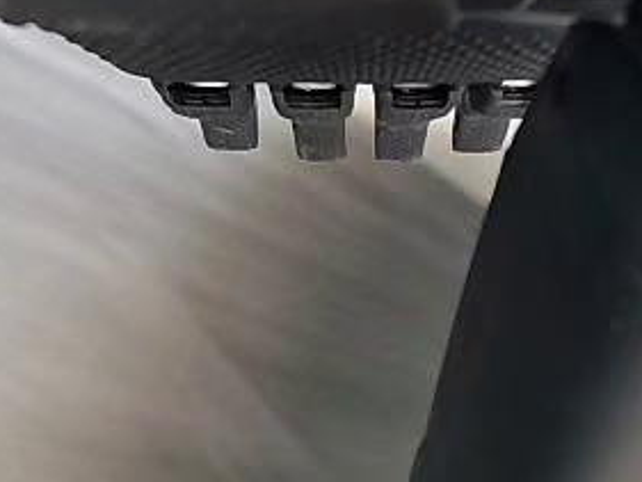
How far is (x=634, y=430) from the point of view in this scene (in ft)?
0.161

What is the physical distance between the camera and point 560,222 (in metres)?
0.054

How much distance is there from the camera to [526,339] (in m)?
0.057

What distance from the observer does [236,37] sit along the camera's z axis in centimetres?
7.0

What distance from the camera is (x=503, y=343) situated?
60mm

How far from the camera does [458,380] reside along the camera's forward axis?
0.224 ft

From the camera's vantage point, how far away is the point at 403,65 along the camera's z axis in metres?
0.075

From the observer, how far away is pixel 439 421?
0.071m

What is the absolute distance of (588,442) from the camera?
5.2 cm
